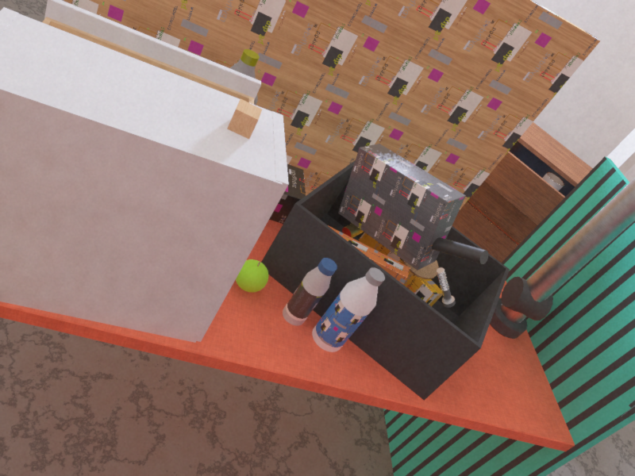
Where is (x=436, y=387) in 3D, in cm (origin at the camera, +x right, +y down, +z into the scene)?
(21.4, 27.0, 98.6)

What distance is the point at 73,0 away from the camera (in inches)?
52.00

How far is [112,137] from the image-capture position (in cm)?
60.8

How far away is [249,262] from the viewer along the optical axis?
3.216 ft

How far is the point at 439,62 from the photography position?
1468 mm

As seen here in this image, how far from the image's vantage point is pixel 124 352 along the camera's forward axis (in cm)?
153.2

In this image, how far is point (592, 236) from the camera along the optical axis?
43.78 inches

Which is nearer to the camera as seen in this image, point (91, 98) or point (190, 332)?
point (91, 98)

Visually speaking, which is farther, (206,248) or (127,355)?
(127,355)

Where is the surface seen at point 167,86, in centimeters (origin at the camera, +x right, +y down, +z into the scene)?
(-19.4, -19.7, 71.1)

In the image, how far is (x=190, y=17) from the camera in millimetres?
1359

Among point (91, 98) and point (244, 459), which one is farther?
point (244, 459)

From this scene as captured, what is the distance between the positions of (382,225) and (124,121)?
555 millimetres

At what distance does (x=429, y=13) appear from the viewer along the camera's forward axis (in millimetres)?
1381

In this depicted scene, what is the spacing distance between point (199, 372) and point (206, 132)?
3.543 ft

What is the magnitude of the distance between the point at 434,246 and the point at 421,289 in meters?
0.12

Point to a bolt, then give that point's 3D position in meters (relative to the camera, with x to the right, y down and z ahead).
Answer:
(445, 290), at (0.252, 0.104, 1.075)

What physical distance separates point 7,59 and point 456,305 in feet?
3.21

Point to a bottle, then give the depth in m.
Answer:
(348, 311), 0.923 m

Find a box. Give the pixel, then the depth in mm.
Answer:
[399,205], 1000 mm
